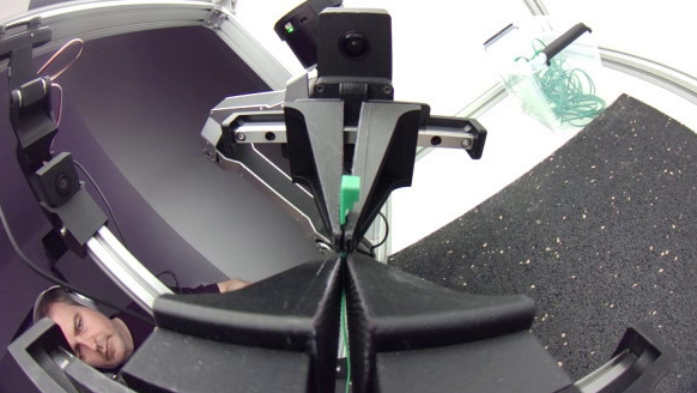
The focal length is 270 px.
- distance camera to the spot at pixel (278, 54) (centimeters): 71
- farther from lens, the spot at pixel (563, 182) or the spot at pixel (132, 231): spot at pixel (132, 231)
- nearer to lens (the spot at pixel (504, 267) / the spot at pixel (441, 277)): spot at pixel (504, 267)
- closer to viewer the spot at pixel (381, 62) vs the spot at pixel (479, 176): spot at pixel (381, 62)
